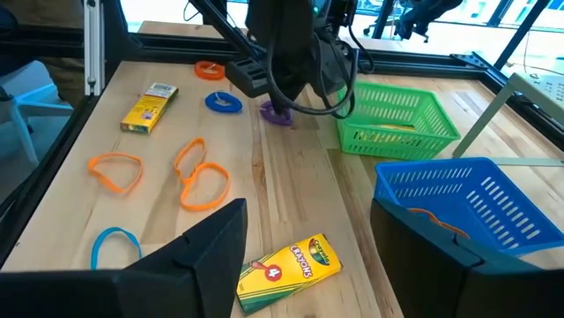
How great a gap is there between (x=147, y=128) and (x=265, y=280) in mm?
245

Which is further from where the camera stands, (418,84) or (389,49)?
(389,49)

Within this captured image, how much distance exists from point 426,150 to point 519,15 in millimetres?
4070

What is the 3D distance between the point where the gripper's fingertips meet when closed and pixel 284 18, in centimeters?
19.6

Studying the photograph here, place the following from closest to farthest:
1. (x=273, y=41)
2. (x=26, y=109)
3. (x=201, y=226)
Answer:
(x=201, y=226) < (x=273, y=41) < (x=26, y=109)

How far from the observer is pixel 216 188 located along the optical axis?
32.3 centimetres

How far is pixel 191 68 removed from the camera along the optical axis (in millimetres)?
502

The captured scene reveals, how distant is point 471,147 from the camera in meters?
0.44

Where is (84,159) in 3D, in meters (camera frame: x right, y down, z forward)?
(-0.236, 0.001, 0.328)

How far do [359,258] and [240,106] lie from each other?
273 millimetres

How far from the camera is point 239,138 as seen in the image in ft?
1.27

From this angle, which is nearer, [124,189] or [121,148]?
[124,189]

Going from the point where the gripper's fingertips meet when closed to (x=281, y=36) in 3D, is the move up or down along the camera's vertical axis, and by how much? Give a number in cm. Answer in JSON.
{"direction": "up", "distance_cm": 12.9}

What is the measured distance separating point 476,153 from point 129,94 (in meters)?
0.54

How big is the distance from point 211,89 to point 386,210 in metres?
0.42

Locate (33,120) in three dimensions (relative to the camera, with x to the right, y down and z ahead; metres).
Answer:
(-1.354, -0.201, 1.498)

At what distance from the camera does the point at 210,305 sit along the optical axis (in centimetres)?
6.7

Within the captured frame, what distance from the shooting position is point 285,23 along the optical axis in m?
0.25

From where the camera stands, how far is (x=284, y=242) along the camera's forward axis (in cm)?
28.6

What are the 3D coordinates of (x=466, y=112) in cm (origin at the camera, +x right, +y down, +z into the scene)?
(32.9, -8.4, 52.0)

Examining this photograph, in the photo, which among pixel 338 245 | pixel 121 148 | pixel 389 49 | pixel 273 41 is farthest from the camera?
pixel 389 49

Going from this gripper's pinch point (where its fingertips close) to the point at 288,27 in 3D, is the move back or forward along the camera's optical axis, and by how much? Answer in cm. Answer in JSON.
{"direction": "forward", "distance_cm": 14.4}

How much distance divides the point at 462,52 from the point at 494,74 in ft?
0.33

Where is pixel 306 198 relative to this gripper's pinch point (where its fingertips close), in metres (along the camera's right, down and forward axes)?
(0.011, 0.027, 0.220)

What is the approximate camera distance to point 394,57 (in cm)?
62.4

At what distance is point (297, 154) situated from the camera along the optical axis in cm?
38.2
